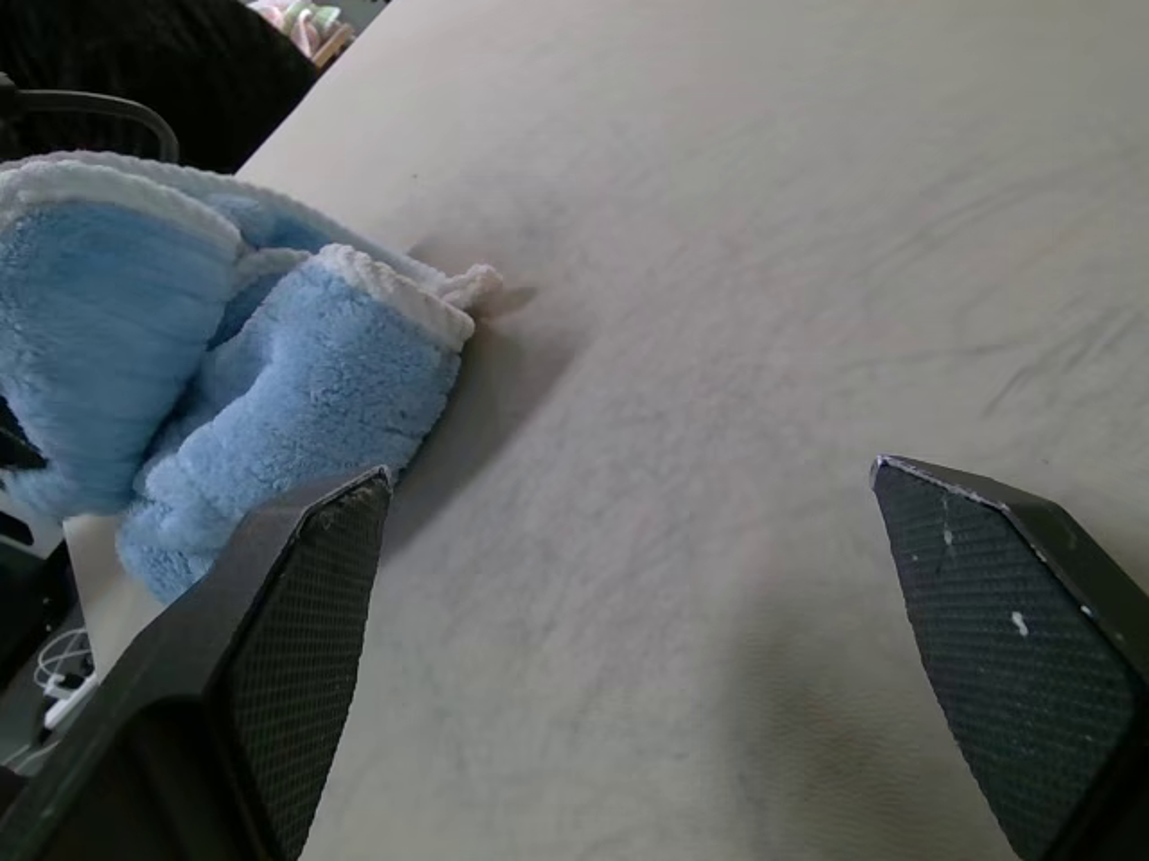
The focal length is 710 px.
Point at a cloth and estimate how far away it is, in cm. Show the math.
Location: (212, 350)
Edges: (130, 573), (263, 190)
Span in pixels = √((263 - 130)² + (573 - 190)²) = 405 px
True span ≈ 11.5 cm
Depth = focal length · true span / span in pixels = 710 · 11.5 / 405 = 20.2 cm
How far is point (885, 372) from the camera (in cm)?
13.3
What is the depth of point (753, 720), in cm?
11.0
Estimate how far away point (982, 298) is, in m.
0.131
